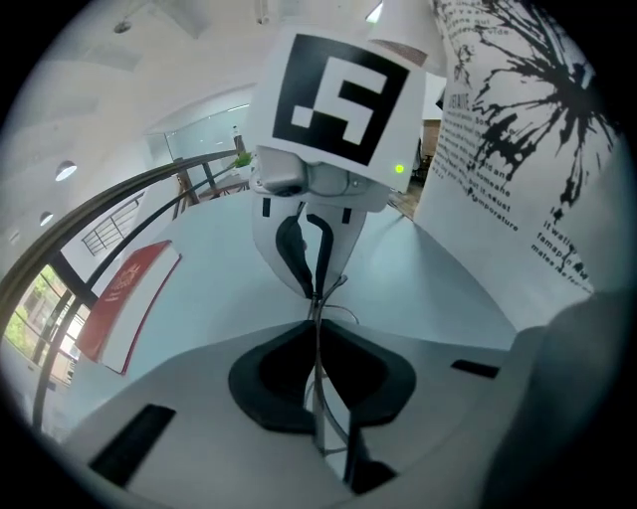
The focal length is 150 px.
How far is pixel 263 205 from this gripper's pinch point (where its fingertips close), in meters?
0.11

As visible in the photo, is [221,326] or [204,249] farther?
[204,249]

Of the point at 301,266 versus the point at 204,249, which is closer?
the point at 301,266

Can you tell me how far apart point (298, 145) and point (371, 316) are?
16.9cm

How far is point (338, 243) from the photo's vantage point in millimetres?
133

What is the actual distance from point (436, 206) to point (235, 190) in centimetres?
125.2

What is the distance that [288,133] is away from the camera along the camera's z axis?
6.3 cm

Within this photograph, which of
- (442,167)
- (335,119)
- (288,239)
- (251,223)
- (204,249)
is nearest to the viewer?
(335,119)

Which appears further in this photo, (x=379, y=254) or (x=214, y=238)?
(x=214, y=238)

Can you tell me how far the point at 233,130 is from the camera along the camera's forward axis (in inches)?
94.23

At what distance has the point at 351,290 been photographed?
0.18m

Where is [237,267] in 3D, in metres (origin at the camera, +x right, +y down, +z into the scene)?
(-0.141, 0.030, 0.243)

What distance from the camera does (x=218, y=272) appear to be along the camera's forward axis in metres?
0.24

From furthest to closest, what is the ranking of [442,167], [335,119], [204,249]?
[204,249] > [442,167] > [335,119]

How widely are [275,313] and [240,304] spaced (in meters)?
0.06

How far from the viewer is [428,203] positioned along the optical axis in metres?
0.26

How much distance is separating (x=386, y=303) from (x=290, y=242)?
0.431 ft

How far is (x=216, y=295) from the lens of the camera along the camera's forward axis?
0.20 meters

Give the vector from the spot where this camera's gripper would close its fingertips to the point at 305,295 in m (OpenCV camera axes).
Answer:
(-0.022, -0.004, 0.050)

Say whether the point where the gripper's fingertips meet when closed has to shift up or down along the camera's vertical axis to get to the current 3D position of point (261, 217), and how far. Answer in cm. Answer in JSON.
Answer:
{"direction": "up", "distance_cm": 8.3}

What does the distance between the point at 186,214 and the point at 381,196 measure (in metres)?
0.80

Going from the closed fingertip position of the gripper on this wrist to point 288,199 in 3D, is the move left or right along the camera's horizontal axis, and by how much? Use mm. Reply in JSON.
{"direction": "left", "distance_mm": 32}

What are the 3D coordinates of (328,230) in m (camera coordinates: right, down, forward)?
(0.010, -0.018, 0.130)

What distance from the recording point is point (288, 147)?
6.8 centimetres

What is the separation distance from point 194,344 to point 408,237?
376mm

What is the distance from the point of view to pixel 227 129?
3069 millimetres

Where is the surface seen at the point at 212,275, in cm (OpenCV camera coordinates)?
(-18.7, 4.5, 23.3)
